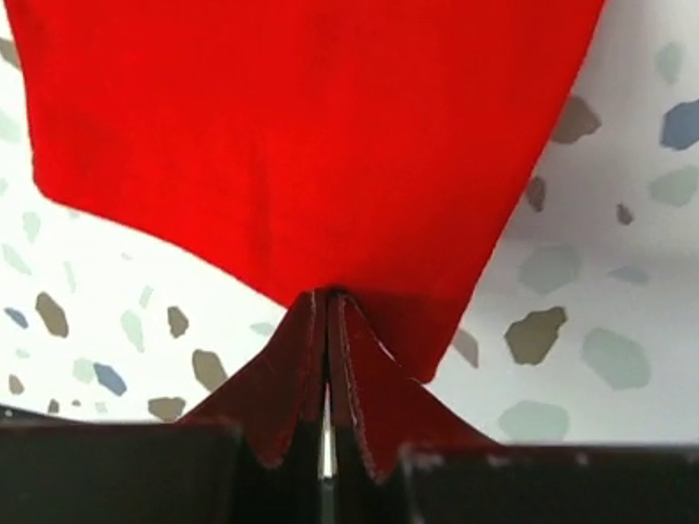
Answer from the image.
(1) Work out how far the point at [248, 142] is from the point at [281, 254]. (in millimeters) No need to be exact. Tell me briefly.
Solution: Roughly 33 millimeters in a straight line.
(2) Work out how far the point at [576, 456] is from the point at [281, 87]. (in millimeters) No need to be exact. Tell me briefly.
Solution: Roughly 152 millimeters in a straight line.
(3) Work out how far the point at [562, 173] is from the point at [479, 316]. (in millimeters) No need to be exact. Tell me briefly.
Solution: Roughly 45 millimeters in a straight line.
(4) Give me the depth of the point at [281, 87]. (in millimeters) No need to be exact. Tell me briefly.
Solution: Estimated at 173 millimeters.
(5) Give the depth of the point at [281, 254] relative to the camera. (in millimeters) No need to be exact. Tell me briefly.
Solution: Depth: 196 millimeters.
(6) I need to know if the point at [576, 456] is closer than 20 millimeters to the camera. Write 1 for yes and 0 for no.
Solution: 0
